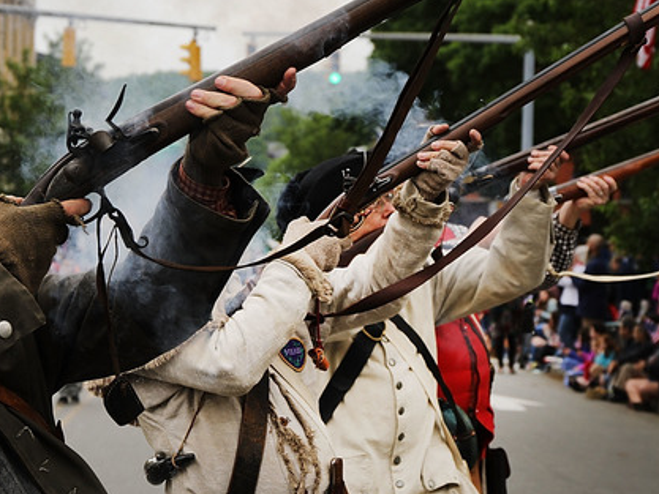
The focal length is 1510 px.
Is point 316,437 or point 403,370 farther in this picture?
point 403,370

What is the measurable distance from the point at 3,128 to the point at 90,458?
8668 millimetres

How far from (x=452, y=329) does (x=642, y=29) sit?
6.06 ft

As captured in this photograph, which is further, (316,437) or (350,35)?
(316,437)

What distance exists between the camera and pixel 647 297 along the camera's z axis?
23566mm

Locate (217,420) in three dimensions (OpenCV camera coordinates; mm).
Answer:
(-274, 425, 3693)

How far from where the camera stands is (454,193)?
4.58m

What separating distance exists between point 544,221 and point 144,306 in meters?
1.59

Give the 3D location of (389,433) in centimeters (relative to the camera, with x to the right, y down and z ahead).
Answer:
(18, 56, 453)

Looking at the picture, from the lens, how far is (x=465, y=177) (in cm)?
471

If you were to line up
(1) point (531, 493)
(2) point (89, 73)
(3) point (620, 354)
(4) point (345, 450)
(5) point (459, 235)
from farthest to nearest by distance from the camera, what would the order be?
(3) point (620, 354), (1) point (531, 493), (5) point (459, 235), (4) point (345, 450), (2) point (89, 73)

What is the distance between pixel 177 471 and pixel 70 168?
1.15 meters

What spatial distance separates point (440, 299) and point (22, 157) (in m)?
1.64

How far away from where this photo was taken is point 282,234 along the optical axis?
4612 millimetres

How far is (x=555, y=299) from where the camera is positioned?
2783cm

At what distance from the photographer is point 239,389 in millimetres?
3580

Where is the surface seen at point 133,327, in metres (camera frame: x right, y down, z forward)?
(-0.41, 0.17, 3.14)

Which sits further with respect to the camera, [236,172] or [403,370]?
[403,370]

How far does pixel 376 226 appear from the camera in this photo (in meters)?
4.65

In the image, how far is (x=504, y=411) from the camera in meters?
19.2

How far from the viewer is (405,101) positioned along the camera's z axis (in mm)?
3411

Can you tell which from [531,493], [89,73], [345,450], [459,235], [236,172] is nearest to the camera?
[236,172]

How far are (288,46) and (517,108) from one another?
1.10m
